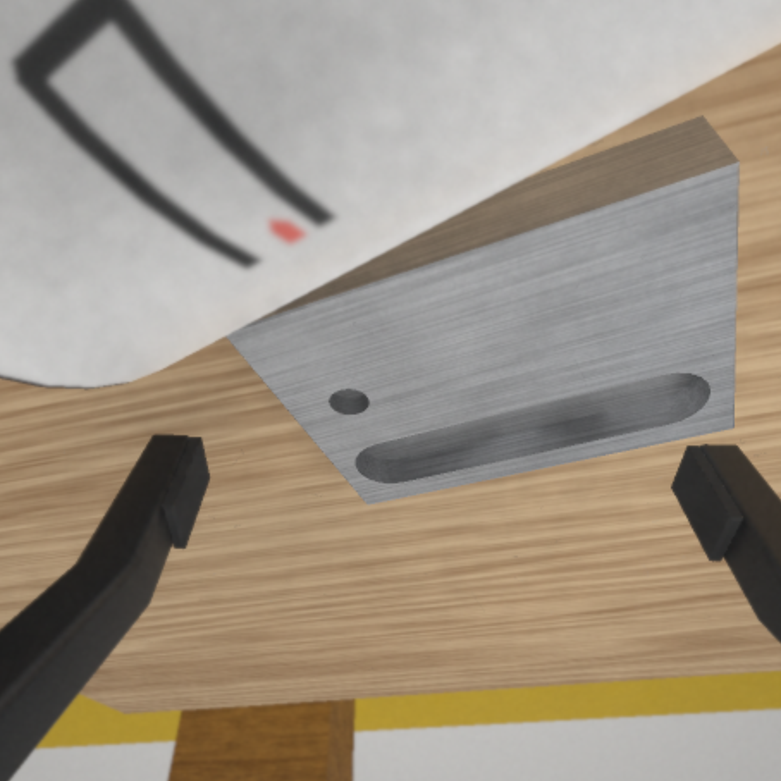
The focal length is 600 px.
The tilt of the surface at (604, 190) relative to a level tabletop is 90 degrees.
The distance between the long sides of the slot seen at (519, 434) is 2 cm.
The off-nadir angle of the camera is 49 degrees.
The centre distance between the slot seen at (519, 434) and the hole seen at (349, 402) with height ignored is 4 cm.
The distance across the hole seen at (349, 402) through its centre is 1 cm.
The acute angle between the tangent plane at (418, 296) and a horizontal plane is 0 degrees.
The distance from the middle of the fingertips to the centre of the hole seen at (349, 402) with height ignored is 2 cm.
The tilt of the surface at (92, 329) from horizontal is 24 degrees.
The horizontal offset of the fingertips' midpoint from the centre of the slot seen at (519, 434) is 4 cm.
